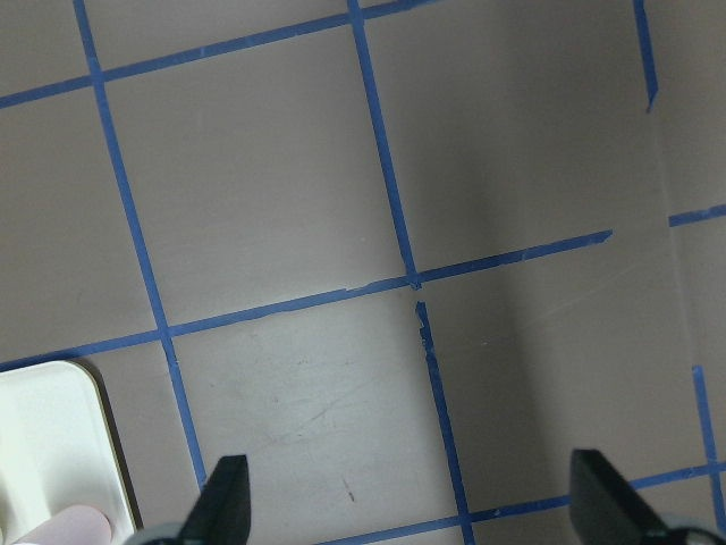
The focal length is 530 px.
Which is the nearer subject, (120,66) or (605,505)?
(605,505)

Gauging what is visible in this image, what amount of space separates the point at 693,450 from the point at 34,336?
633mm

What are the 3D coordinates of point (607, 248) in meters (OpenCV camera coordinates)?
(0.220, -0.024, 0.480)

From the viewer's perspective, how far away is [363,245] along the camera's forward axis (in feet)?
1.58

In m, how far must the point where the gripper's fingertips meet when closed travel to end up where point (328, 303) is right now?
0.33

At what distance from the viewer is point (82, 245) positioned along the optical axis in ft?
1.60

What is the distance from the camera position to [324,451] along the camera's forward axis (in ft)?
1.65

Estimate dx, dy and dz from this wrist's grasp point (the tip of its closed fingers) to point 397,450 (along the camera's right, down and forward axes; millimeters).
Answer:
(18, 110, 342)

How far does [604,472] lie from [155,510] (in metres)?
0.50

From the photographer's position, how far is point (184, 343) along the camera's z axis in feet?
1.62

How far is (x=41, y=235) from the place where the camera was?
487 millimetres

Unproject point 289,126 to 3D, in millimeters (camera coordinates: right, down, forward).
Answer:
(-69, -133, 473)

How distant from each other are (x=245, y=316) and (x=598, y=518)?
1.316 feet

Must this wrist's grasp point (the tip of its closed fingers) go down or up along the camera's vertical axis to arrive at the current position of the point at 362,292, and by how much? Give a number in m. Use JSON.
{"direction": "up", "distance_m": 0.041}

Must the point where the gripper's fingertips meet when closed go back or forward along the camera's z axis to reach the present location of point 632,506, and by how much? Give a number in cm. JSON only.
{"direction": "back", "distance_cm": 4.5}

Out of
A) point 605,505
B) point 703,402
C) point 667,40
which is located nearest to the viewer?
point 605,505

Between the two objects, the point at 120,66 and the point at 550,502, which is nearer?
the point at 120,66

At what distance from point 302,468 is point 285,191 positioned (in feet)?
0.86

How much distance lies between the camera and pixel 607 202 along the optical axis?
18.74 inches

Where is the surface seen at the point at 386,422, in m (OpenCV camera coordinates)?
(0.019, 0.141, 0.499)

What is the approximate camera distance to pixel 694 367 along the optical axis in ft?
1.61

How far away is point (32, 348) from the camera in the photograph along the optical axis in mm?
498

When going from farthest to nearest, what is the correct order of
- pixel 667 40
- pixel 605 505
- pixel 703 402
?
pixel 703 402, pixel 667 40, pixel 605 505

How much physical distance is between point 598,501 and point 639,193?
41.6cm

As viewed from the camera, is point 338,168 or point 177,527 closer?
point 338,168

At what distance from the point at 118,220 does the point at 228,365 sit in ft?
0.55

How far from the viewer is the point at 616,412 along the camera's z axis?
1.623 feet
